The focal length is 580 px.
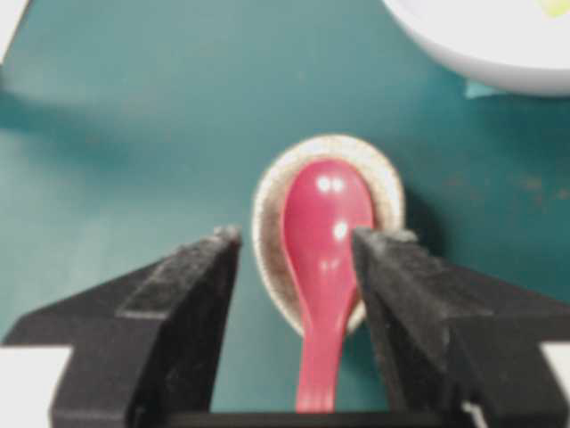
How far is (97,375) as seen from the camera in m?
0.074

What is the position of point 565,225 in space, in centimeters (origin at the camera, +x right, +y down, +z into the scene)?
(12.0, 0.1, 24.5)

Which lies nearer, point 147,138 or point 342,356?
point 342,356

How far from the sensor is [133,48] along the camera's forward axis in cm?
36.7

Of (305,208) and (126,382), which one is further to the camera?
(305,208)

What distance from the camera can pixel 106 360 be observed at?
7.6 cm

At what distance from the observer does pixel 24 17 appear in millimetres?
415

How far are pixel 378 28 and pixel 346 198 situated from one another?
12.3cm

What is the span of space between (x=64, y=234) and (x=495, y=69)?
0.767 ft

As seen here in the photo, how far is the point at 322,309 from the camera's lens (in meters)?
0.232

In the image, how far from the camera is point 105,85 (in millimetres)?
361

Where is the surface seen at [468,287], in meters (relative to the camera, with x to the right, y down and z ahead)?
(0.032, 0.011, 0.100)

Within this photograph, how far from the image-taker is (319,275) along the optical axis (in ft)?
0.796

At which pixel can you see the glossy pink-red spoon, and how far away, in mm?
(322, 267), 244 mm

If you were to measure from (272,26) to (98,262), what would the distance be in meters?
0.169

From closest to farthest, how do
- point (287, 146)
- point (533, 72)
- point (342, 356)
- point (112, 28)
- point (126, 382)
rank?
point (126, 382)
point (533, 72)
point (342, 356)
point (287, 146)
point (112, 28)

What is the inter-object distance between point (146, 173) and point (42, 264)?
7.5 cm

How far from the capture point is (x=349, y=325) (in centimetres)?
22.8
